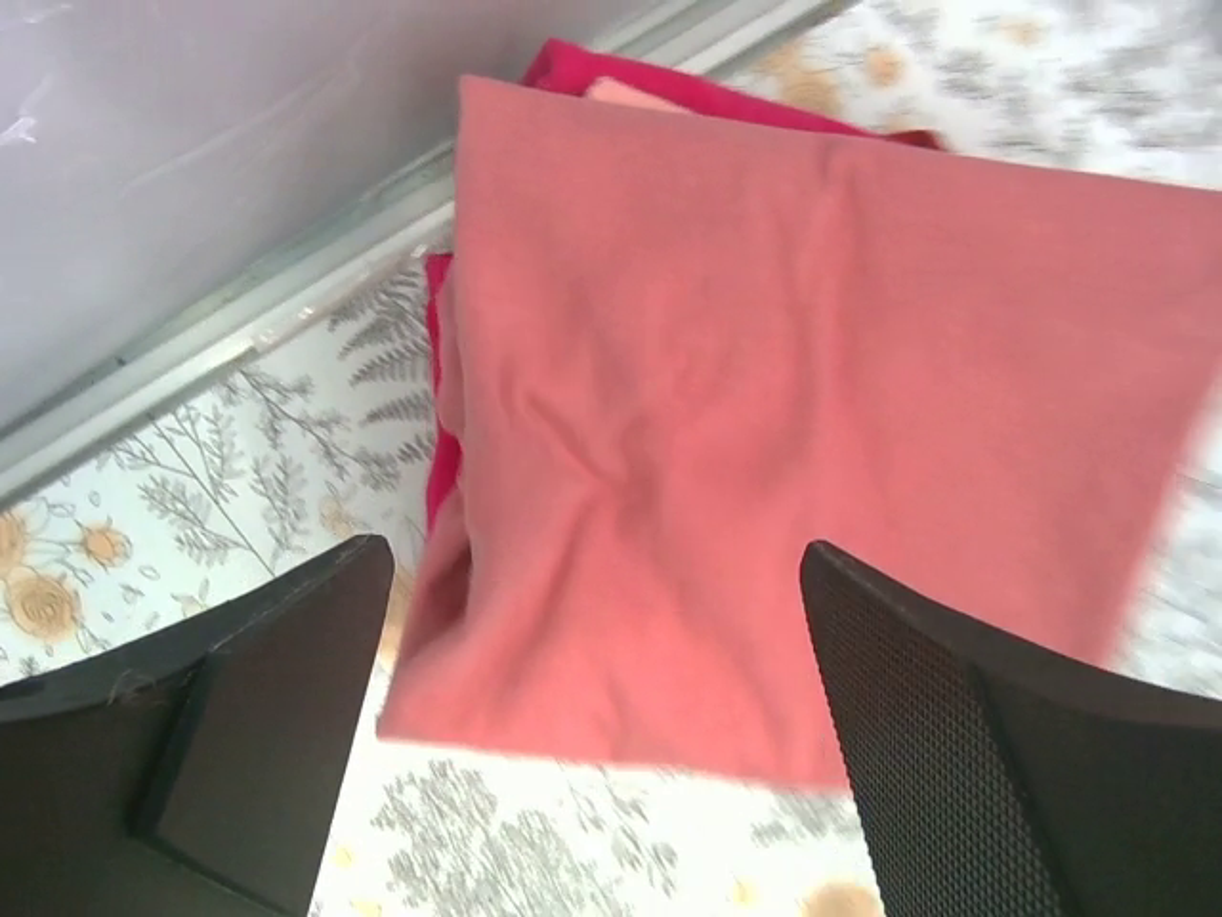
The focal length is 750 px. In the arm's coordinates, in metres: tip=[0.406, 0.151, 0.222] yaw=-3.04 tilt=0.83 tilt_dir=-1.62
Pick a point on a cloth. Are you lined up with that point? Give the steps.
Cloth: pixel (969, 335)
Going straight down, the gripper lands at: (547, 505)
Gap right in the picture ≈ 0.146 m
Gap up in the picture ≈ 0.058 m
Picture right, in the arm's axes = (cos(yaw), sin(yaw)) = (cos(-3.04), sin(-3.04)) = (-0.995, -0.101)
Picture up, in the arm's axes = (-sin(yaw), cos(yaw)) = (0.101, -0.995)
Move = gap right × picture right + gap up × picture up = 0.146 × (-0.995, -0.101) + 0.058 × (0.101, -0.995) = (-0.139, -0.072) m
Goal = tip + move = (0.406, 0.151) + (-0.139, -0.072) = (0.267, 0.079) m
Distance to move = √((-0.139)² + (-0.072)²) = 0.157 m
Lined up (within 0.02 m)? 0.157 ≥ 0.02, so no
